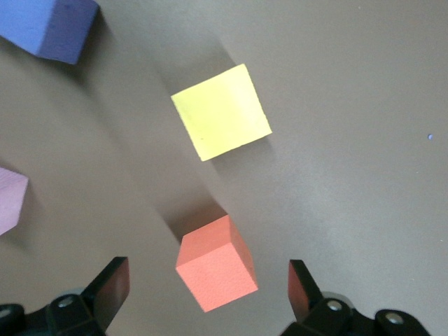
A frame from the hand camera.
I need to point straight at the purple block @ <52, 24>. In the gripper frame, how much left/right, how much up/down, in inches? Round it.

The in-plane displacement from the gripper axis to the purple block @ <52, 24> amounts to 5 inches to the left and 7 inches up.

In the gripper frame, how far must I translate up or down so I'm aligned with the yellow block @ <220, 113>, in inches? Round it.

The up/down move of the end effector in its own frame that lines it up with the yellow block @ <220, 113> is 4 inches up.

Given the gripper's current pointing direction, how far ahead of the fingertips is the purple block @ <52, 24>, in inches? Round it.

In the gripper's forward direction, the gap from the tips to the purple block @ <52, 24> measures 2 inches.

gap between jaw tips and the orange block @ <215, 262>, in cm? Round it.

From the end effector fingertips to the orange block @ <215, 262> it is 9 centimeters.

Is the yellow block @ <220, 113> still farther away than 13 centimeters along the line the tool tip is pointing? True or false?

False.

